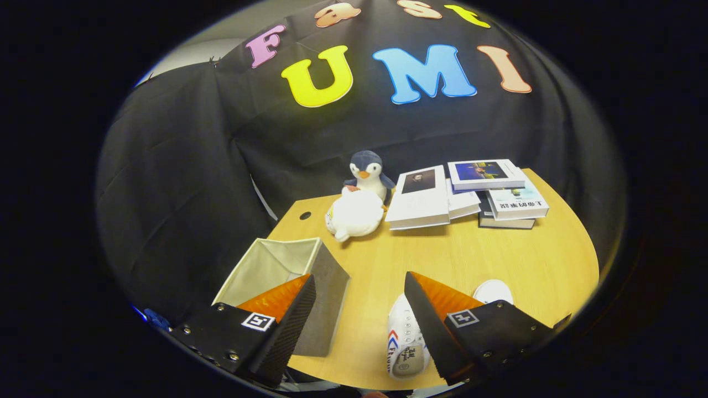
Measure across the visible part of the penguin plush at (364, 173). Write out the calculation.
True size ~ 14.5 cm
Edge pixels: (350, 169), (392, 181)
Size in pixels = sqrt((392 - 350)**2 + (181 - 169)**2) = 44 px
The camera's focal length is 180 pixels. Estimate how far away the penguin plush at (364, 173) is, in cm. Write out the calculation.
Distance = focal length * true size / size in pixels = 180 * 14.5 / 44 = 59.3 cm
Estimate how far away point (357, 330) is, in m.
0.292
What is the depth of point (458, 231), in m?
0.431
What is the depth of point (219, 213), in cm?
76.7
